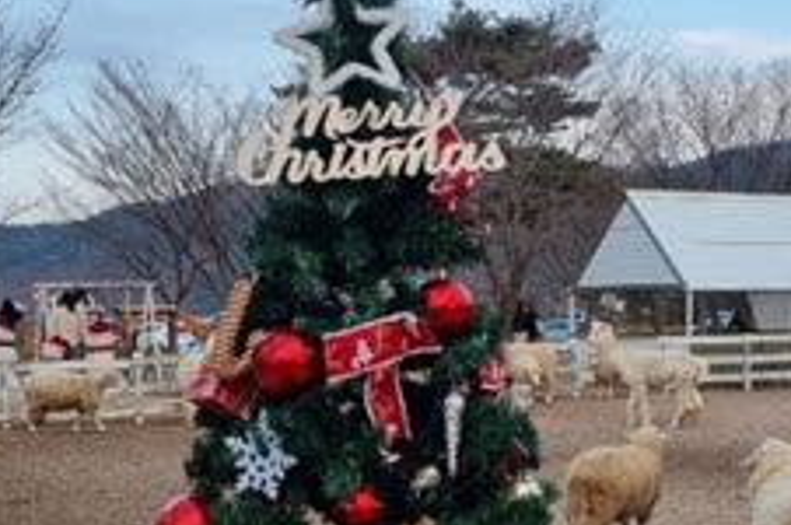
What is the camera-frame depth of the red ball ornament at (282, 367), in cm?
285.0
